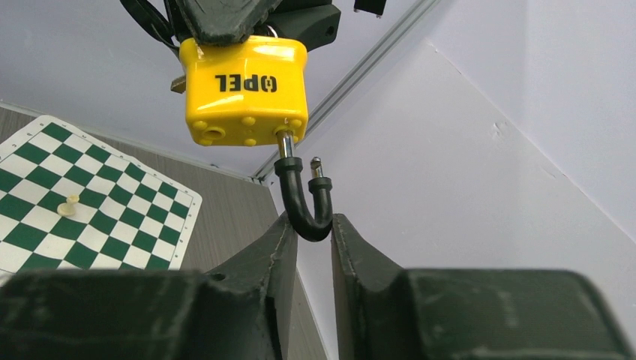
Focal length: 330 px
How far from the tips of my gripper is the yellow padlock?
About 6.2 cm.
